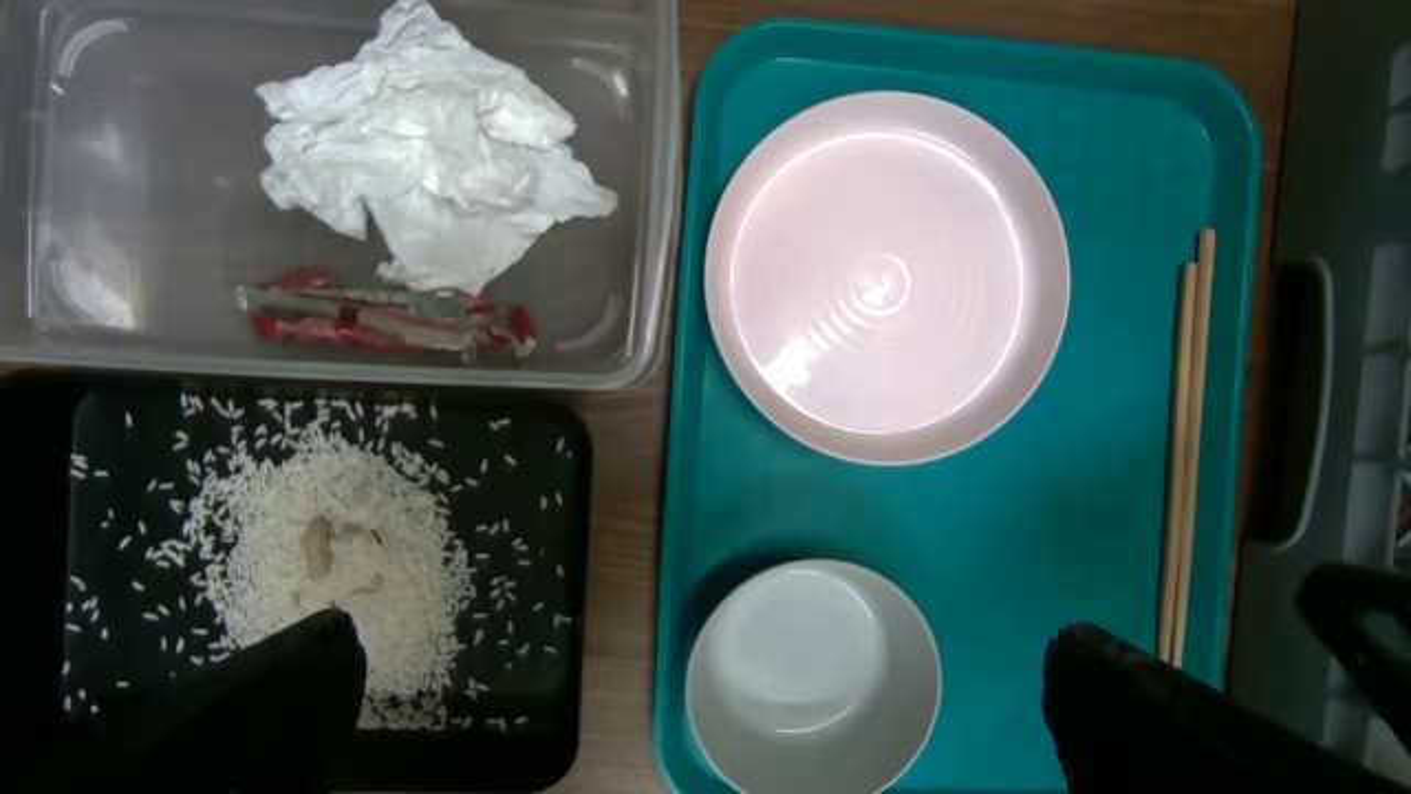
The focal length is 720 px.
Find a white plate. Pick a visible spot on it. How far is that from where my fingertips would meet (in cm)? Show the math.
Where the fingertips would meet: at (700, 652), depth ≈ 9.5 cm
White plate: at (889, 245), depth ≈ 37.7 cm
Forward = object depth − fingertip depth = 37.7 − 9.5 = 28.2 cm
Right of the fingertips ≈ 9.7 cm
Down from the fingertips ≈ -11.4 cm
Straight-line distance = √(forward² + right² + down²) = √(28.2² + 9.7² + (-11.4)²) = 31.9 cm
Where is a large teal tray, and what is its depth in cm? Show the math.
Pixel: (1010, 530)
Opposite edges: (673, 402), (1238, 443)
Span in the image = √((1238 − 673)² + (443 − 402)²) = 566 px
Actual span ≈ 30.5 cm
Depth = focal length × actual span / span in the image = 720 × 30.5 / 566 = 38.8 cm
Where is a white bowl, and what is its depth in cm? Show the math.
Pixel: (816, 660)
Opposite edges: (686, 677), (940, 677)
Span in the image = 940 − 686 = 254 px
Actual span ≈ 12.4 cm
Depth = focal length × actual span / span in the image = 720 × 12.4 / 254 = 35.1 cm
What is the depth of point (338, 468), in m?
0.358
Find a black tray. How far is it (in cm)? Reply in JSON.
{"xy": [477, 757], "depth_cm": 36.5}
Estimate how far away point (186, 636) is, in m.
0.354
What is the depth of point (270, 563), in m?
0.354
